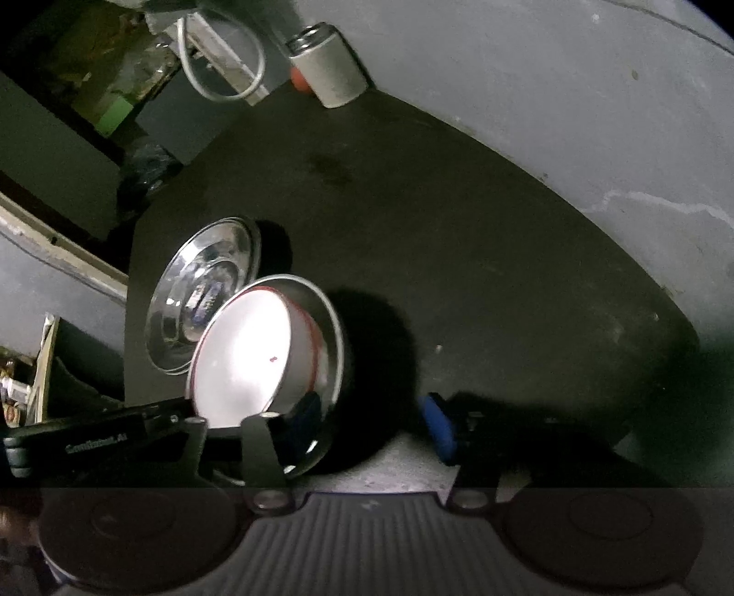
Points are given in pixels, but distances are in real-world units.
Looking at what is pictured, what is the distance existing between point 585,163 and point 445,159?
12.7 centimetres

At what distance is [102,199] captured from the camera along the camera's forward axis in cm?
140.9

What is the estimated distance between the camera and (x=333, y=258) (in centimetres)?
26.9

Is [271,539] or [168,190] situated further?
[168,190]

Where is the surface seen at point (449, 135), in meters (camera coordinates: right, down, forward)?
(0.067, -0.163, 0.272)

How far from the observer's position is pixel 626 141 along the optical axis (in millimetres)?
116

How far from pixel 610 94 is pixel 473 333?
154 mm

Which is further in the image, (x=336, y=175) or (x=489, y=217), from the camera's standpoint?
(x=336, y=175)

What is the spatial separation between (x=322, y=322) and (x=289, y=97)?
0.491 meters

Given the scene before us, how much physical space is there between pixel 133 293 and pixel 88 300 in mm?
694

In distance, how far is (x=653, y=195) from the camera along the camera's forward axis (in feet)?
0.402

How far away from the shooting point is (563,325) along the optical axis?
0.567 ft

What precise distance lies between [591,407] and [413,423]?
0.333 feet

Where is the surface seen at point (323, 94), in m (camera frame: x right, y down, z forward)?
(-0.065, -0.282, 0.366)

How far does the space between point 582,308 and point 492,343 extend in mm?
59

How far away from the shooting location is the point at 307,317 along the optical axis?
0.166 metres

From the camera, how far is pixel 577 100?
12.7 cm

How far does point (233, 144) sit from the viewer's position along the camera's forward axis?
0.485 meters

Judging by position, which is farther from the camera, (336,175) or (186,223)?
(186,223)

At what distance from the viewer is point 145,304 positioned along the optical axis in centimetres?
40.7

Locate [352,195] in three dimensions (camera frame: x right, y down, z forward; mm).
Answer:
(-20, -107, 291)

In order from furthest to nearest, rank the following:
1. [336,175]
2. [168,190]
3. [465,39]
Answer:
[168,190]
[336,175]
[465,39]

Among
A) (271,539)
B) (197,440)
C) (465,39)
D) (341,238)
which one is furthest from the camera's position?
(341,238)
